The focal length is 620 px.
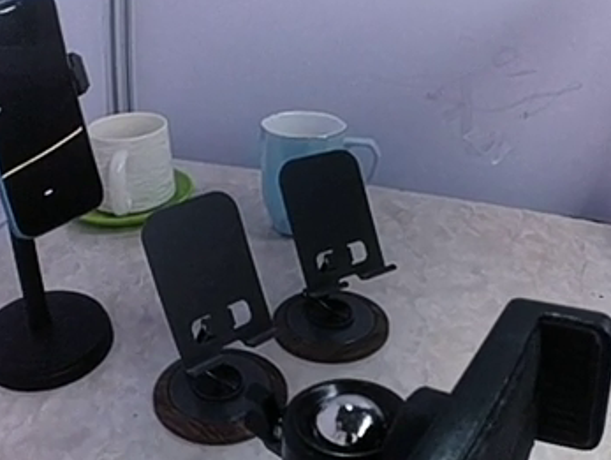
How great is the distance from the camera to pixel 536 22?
0.690m

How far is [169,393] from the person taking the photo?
41.1cm

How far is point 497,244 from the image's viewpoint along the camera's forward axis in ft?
2.088

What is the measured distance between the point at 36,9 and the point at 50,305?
245 mm

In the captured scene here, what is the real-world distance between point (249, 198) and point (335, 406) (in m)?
0.600

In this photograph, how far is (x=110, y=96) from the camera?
0.866 m

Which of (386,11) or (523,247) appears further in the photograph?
(386,11)

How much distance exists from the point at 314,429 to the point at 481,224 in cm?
58.5

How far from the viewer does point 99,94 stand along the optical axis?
0.836m

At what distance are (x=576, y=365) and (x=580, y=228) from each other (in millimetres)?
615

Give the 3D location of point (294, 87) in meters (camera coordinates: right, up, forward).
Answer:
(-0.017, 0.189, 0.815)

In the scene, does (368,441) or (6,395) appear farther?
(6,395)

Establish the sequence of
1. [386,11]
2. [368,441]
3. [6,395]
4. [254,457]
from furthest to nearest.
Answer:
[386,11] → [6,395] → [254,457] → [368,441]

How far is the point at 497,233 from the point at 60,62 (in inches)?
18.95

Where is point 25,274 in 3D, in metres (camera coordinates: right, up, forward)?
(-0.208, -0.029, 0.430)

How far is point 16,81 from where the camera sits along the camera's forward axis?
0.337 metres

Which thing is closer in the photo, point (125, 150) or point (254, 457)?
point (254, 457)

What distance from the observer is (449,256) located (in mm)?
608

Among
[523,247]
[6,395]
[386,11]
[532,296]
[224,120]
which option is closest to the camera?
[6,395]

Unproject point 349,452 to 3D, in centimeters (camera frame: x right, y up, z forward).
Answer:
(0.8, -4.5, 12.0)

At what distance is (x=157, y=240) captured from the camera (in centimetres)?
35.8

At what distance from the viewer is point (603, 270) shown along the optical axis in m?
0.592
